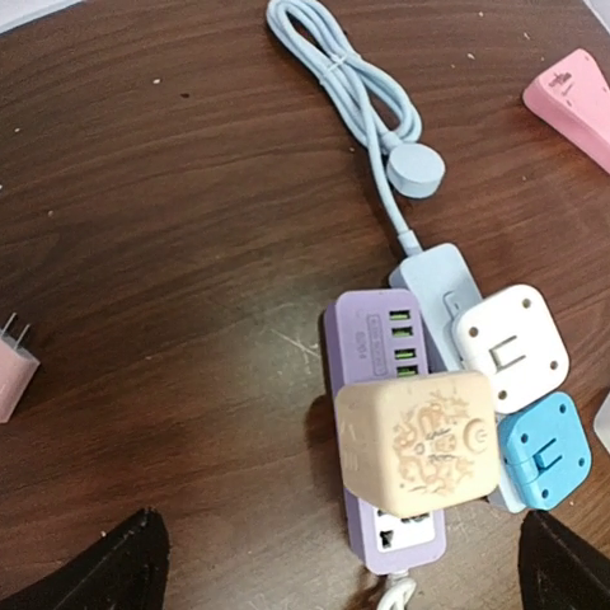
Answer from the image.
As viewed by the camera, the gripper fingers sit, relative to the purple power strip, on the left.
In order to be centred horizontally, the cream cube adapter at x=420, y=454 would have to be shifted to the left.
